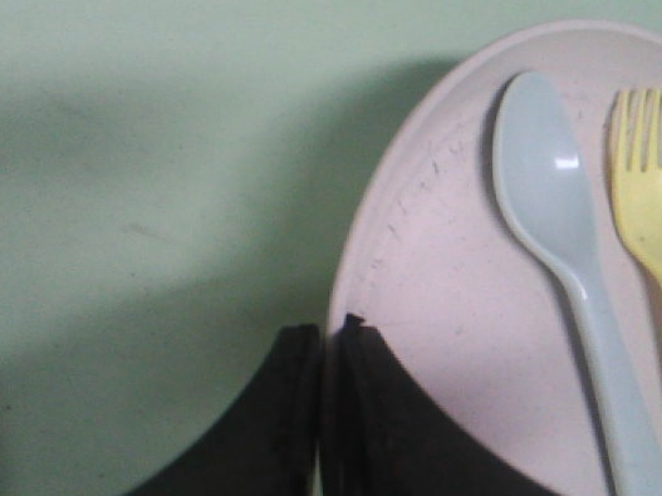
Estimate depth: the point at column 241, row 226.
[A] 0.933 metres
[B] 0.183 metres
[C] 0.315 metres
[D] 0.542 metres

[B]

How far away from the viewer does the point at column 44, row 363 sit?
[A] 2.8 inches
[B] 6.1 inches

[B]

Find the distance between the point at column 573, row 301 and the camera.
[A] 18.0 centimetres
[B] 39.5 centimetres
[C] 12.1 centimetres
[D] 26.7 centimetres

[A]

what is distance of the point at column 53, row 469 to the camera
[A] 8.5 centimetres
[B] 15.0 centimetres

[B]

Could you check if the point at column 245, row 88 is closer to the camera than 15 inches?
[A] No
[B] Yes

[B]

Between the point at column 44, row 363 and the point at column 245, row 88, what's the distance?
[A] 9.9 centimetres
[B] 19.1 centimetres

[A]

